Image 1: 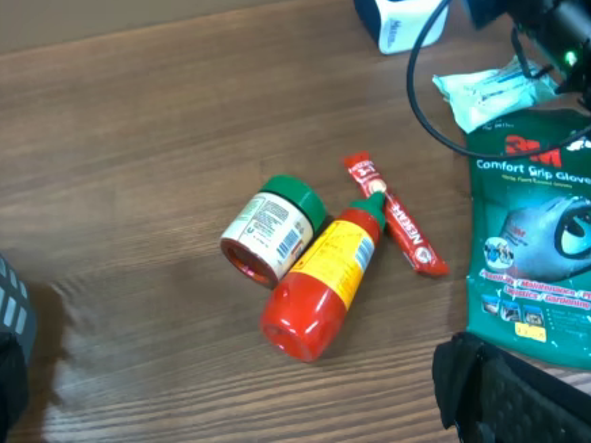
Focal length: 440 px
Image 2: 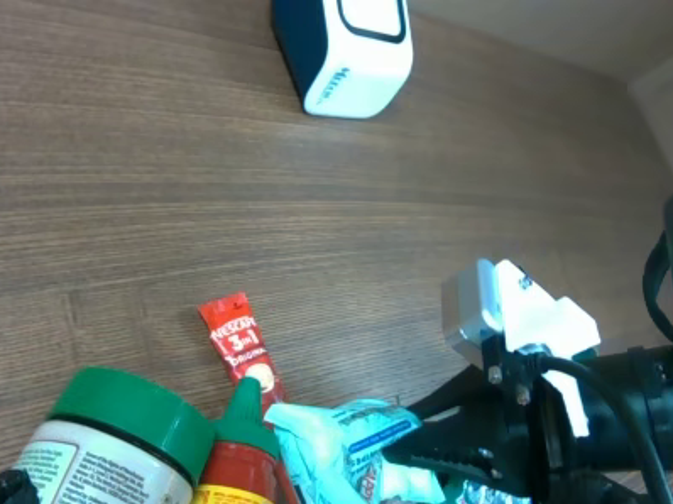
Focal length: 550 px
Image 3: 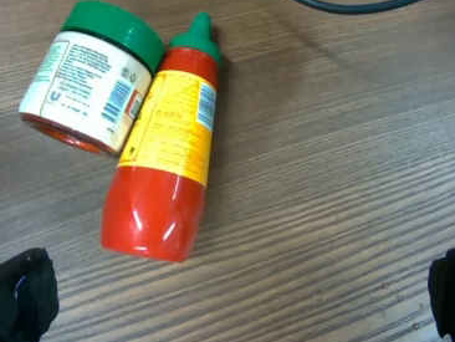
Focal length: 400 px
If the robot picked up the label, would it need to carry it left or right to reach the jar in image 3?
left

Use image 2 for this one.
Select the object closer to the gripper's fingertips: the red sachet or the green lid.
the green lid

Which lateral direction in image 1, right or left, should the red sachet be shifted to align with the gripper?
left

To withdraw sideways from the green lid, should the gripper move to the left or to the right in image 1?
left

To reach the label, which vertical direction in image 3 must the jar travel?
down

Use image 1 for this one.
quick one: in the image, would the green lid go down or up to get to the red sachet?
down

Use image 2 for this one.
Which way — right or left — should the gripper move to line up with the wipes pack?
right

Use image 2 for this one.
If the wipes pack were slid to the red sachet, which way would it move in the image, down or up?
up

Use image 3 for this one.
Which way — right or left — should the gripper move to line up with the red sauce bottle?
left

